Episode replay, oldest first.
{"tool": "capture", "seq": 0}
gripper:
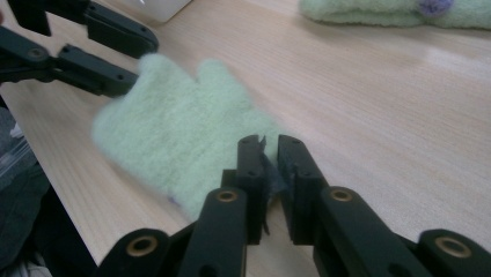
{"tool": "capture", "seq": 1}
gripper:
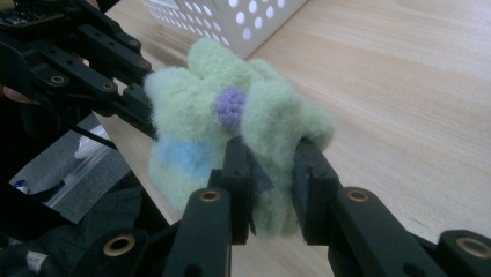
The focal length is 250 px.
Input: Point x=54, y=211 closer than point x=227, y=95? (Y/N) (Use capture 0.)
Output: N
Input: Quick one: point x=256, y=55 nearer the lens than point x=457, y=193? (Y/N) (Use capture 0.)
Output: N
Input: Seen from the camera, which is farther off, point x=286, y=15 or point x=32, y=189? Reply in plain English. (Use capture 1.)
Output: point x=32, y=189
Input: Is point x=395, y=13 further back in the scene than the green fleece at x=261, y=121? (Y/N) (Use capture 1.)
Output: Y
